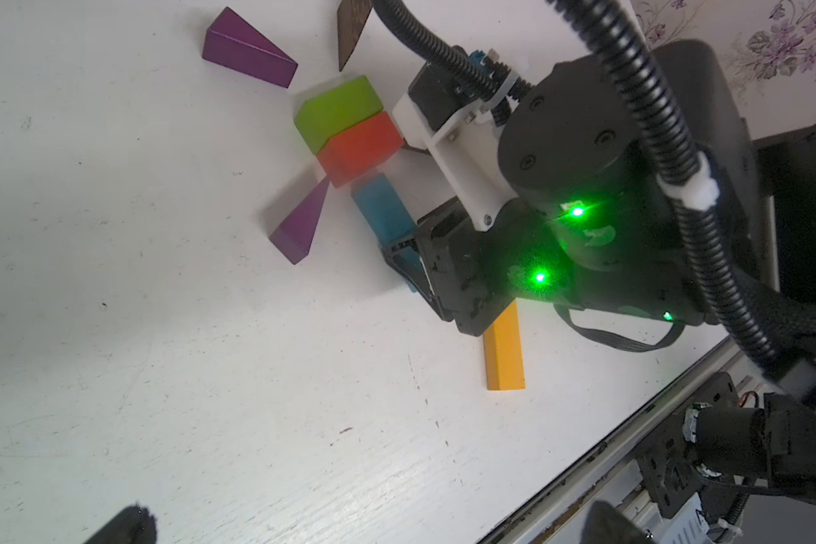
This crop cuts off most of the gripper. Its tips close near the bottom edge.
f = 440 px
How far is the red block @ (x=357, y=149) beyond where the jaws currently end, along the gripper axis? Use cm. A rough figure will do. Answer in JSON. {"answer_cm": 27}
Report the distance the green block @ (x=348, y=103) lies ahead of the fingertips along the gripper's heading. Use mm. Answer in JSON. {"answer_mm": 288}
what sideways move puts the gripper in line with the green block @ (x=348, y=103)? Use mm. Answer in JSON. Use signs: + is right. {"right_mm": -16}
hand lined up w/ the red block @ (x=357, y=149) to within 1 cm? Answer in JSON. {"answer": false}
